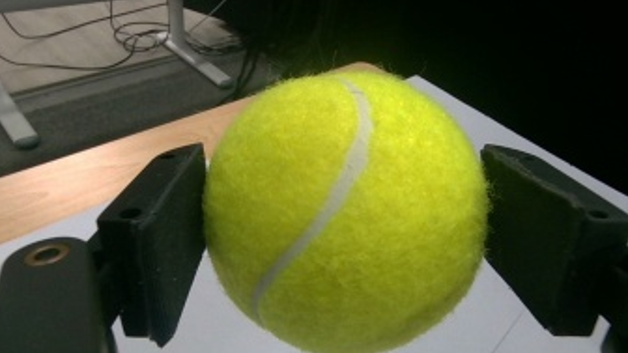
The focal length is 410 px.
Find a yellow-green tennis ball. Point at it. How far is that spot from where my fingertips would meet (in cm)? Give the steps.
Where the fingertips would meet: pixel (333, 190), depth ≈ 10.8 cm
Yellow-green tennis ball: pixel (344, 198), depth ≈ 6.8 cm
Forward = object depth - fingertip depth = 6.8 - 10.8 = -4.0 cm
Right of the fingertips ≈ 0.0 cm
Down from the fingertips ≈ 0.3 cm
Straight-line distance = √(forward² + right² + down²) = √((-4.0)² + 0.0² + 0.3²) = 4.0 cm
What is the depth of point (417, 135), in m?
0.07
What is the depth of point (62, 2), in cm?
144.3
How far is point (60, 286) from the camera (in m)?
0.07
